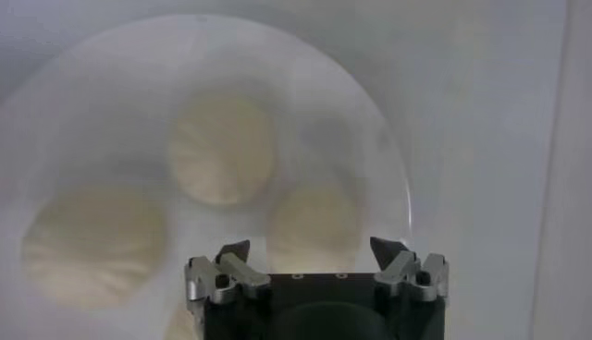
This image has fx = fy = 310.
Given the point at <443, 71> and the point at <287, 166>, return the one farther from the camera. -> point at <443, 71>
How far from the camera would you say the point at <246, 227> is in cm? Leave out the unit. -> 24.3
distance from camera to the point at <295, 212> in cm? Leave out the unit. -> 25.3
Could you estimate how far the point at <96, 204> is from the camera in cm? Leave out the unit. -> 20.6
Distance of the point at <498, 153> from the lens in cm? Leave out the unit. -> 32.1
